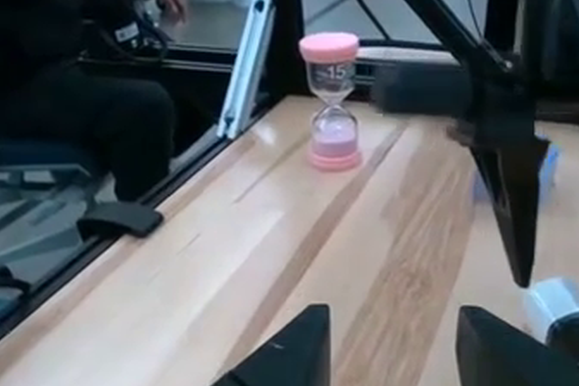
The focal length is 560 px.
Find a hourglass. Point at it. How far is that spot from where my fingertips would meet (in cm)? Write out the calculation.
Where the fingertips would meet: at (395, 328), depth ≈ 10.9 cm
Hourglass: at (328, 49), depth ≈ 40.7 cm
Forward = object depth - fingertip depth = 40.7 - 10.9 = 29.8 cm
Right of the fingertips ≈ -2.0 cm
Down from the fingertips ≈ -15.2 cm
Straight-line distance = √(forward² + right² + down²) = √(29.8² + (-2.0)² + (-15.2)²) = 33.5 cm
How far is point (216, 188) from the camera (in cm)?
44.3
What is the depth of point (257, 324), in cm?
31.6
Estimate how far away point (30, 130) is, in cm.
118.0
